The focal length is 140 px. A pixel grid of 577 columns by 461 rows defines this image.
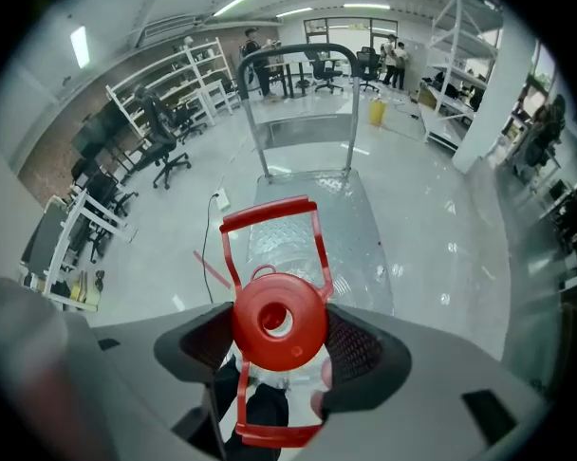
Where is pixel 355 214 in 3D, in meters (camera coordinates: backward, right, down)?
(-0.695, 0.339, -0.080)

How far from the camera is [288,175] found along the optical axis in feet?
2.837

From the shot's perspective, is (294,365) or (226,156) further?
(226,156)

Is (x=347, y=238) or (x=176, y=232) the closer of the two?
(x=347, y=238)

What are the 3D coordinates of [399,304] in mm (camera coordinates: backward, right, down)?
(-631, 614, 398)

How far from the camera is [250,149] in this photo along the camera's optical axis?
1.498 meters

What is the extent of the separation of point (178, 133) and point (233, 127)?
178.9 cm

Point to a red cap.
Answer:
(276,321)

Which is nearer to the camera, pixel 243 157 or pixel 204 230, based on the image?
pixel 204 230

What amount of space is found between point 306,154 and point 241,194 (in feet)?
2.399

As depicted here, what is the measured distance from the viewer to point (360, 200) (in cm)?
73.1

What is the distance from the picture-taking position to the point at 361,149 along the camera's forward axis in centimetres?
128.3

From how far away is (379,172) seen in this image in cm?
110.1

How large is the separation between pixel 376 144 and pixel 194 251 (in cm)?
201.7

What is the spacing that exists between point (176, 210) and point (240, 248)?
0.937 m

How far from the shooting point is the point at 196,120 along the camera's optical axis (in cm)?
275.6

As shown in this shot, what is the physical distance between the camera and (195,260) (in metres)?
0.910

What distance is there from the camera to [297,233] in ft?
2.260
